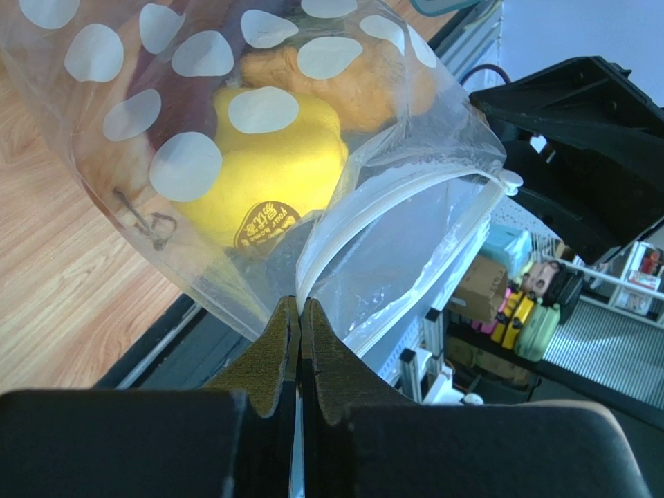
**Depth of the surface at [485, 27] from the viewer?**
Roughly 0.721 m

**The surface at [436, 373] from the surface at [580, 476], distance?**
Roughly 1.136 m

**The surface at [580, 476] and the surface at [271, 323]: which of them is farther from the lens?**
The surface at [271, 323]

**Of the surface at [517, 49] and the surface at [110, 305], which has the smaller depth?**
The surface at [110, 305]

